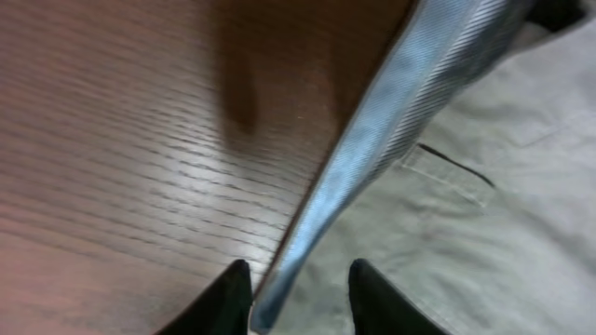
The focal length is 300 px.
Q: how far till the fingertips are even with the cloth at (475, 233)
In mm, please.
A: 59 millimeters
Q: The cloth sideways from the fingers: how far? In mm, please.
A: right by 94 millimeters
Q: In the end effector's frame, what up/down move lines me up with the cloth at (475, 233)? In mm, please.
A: down by 30 millimeters
